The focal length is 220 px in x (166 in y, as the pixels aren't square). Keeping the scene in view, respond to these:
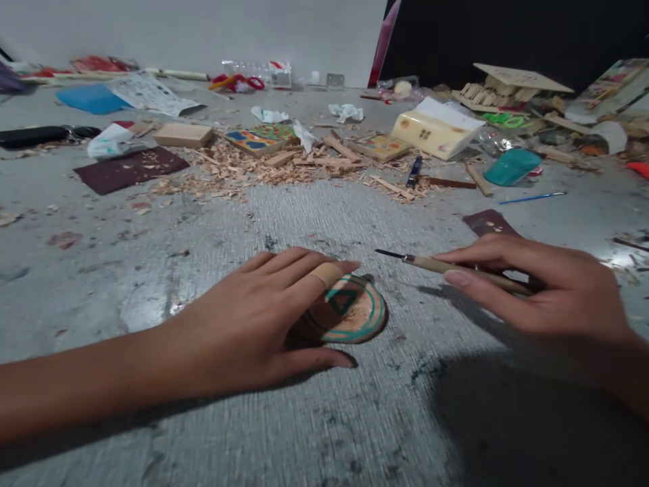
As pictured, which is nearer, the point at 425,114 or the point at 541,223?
the point at 541,223

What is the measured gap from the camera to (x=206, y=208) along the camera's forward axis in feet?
0.946

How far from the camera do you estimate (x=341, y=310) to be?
0.648 feet

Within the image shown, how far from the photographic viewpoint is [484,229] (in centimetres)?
28.9

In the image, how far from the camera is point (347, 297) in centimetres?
20.5

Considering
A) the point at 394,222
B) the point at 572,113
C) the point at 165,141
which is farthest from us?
the point at 572,113

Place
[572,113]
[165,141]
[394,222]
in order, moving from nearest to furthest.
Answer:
[394,222] < [165,141] < [572,113]

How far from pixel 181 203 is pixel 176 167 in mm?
96

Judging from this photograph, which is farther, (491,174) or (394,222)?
(491,174)

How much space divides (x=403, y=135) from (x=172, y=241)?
453 millimetres

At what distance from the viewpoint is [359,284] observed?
213mm

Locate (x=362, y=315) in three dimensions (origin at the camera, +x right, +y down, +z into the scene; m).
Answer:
(0.035, 0.087, 0.199)

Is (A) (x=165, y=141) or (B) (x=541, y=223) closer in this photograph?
(B) (x=541, y=223)

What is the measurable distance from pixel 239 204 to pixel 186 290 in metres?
0.149

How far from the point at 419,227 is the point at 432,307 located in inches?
5.49

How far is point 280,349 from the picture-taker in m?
0.152

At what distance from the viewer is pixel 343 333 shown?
0.184 meters

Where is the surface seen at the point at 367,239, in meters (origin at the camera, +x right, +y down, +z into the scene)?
(0.054, -0.008, 0.270)

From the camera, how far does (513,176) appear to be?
1.134 feet

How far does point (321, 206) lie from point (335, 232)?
0.060m

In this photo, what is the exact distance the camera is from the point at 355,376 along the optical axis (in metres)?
0.179

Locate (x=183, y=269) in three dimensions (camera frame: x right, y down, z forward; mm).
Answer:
(-142, 34, 234)

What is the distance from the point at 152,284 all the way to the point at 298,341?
15.6 centimetres
